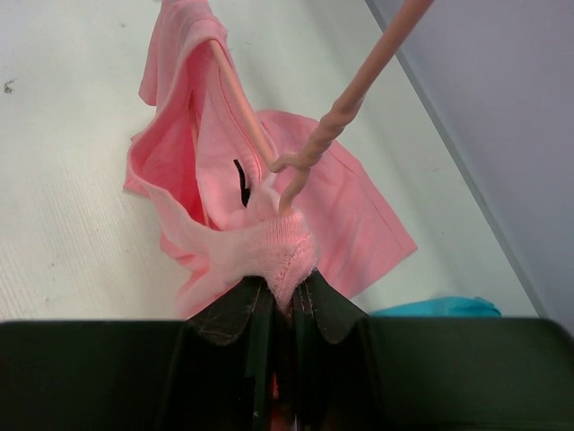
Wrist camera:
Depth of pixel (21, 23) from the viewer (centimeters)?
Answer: 43.0 centimeters
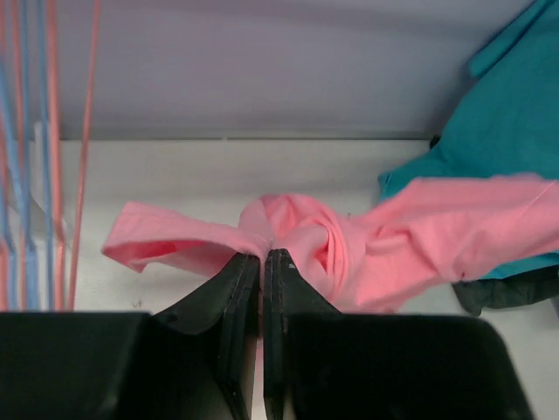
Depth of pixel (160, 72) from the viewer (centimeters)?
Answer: 52.1 centimeters
